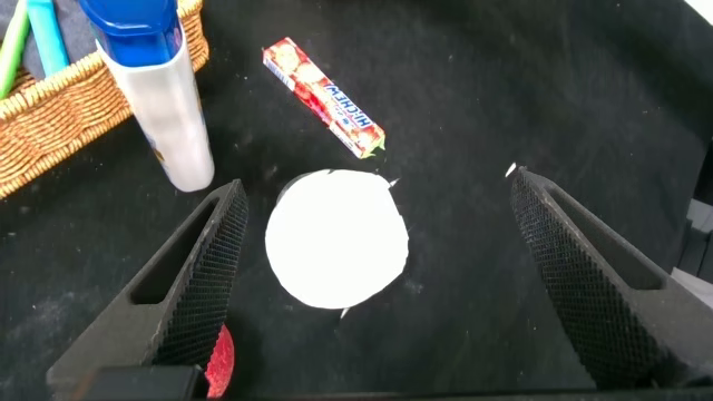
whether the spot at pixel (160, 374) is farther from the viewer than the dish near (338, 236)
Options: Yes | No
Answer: No
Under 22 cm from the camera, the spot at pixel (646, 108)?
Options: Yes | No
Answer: No
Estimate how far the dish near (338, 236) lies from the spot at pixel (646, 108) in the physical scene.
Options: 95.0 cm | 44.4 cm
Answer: 44.4 cm
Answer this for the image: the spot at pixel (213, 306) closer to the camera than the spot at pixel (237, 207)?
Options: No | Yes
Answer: Yes
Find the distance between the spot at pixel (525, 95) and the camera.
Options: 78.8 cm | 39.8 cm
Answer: 39.8 cm
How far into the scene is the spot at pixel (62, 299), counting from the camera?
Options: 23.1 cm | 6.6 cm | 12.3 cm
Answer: 23.1 cm
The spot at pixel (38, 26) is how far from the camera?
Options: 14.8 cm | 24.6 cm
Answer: 24.6 cm
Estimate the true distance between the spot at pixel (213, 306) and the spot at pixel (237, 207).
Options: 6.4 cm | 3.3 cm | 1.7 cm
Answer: 3.3 cm
